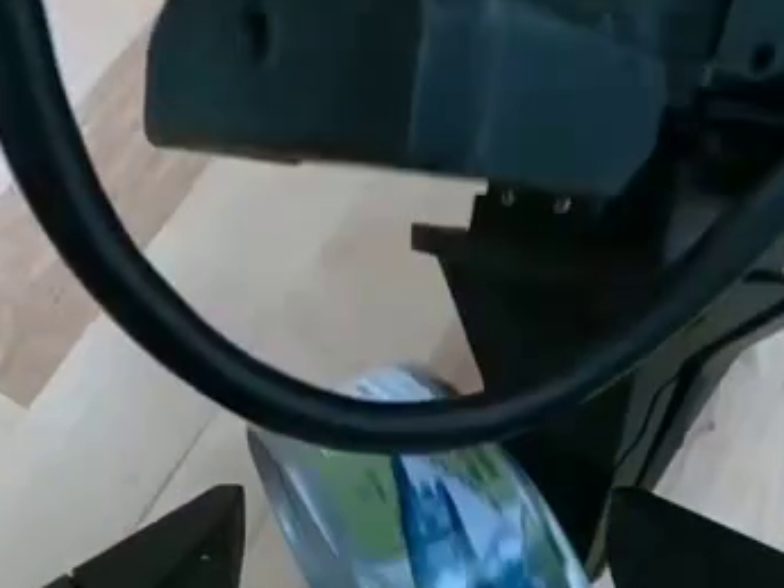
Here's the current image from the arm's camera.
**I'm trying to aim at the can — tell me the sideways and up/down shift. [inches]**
Jog 0.1 in right and 0.4 in down.

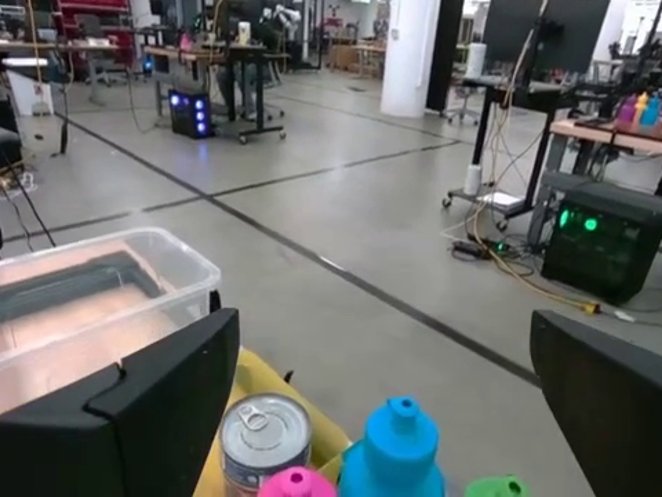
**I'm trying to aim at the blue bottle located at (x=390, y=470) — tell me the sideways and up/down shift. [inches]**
Jog 0.8 in right and 6.9 in down.

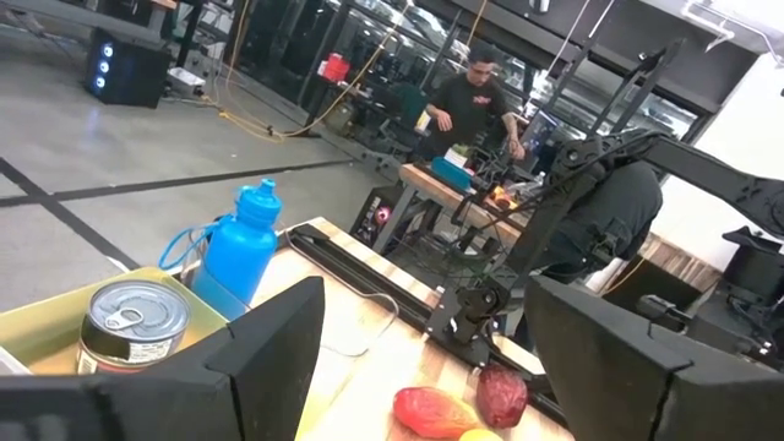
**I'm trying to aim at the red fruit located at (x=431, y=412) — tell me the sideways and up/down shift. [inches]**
Jog 1.4 in right and 13.3 in down.

